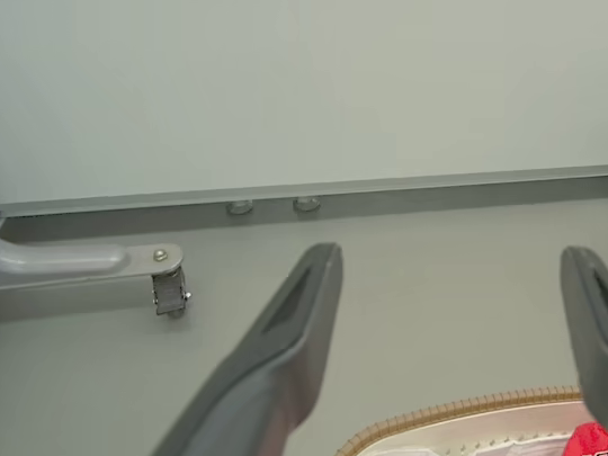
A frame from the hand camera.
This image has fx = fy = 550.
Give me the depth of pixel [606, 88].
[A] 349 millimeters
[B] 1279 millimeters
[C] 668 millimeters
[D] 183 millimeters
C
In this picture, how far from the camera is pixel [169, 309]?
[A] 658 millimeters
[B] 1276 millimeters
A
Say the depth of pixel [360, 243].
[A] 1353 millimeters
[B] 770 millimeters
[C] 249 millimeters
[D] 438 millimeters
B
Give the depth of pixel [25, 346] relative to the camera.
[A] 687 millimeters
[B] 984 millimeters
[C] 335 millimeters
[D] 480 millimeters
A
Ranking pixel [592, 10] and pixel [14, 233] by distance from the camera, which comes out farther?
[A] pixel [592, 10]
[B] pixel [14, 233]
B
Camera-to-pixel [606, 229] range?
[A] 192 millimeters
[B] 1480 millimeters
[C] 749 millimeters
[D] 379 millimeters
C
